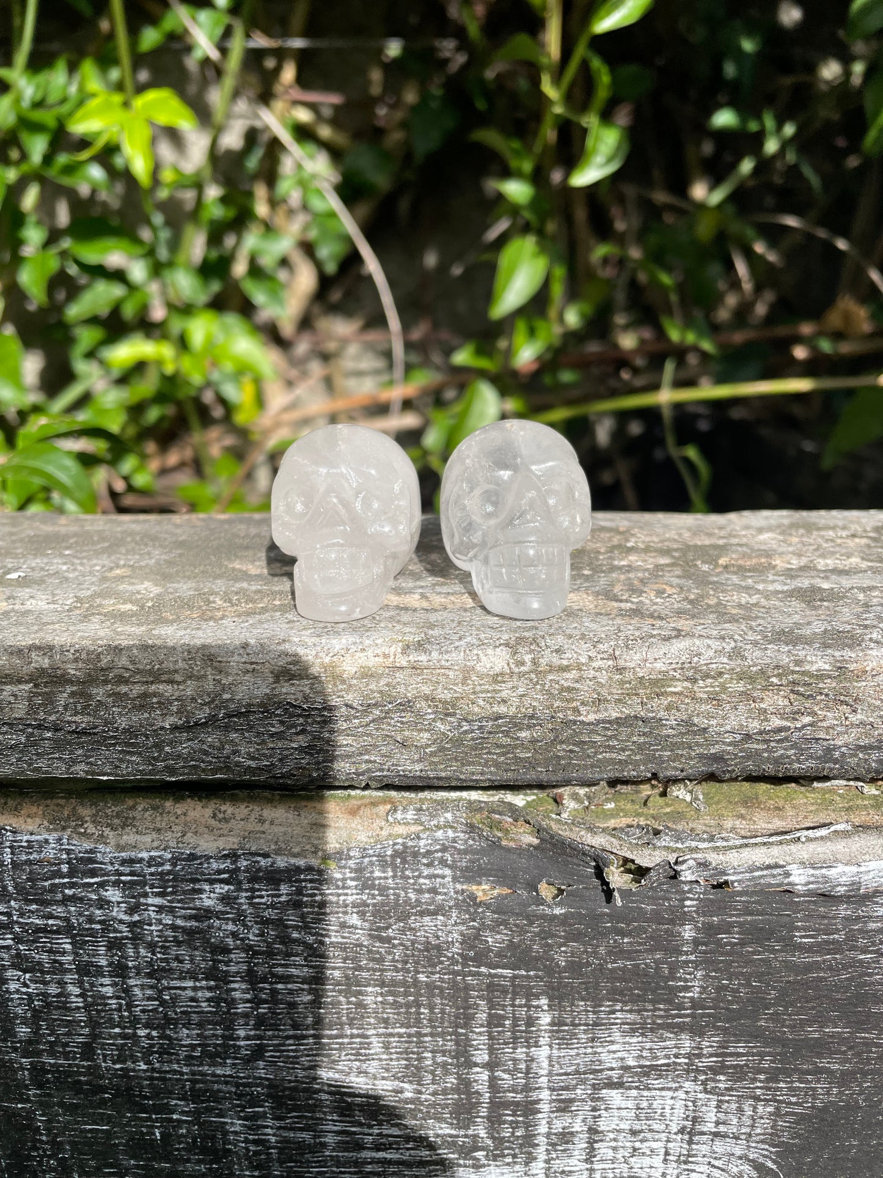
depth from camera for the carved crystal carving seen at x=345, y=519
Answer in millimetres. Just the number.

218

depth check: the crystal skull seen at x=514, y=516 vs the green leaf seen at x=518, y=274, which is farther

green leaf

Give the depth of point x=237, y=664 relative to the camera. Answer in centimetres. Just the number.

21.4

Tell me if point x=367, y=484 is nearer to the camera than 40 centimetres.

yes

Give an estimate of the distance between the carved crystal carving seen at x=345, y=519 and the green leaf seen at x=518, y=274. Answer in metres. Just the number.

0.134

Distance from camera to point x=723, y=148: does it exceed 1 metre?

no

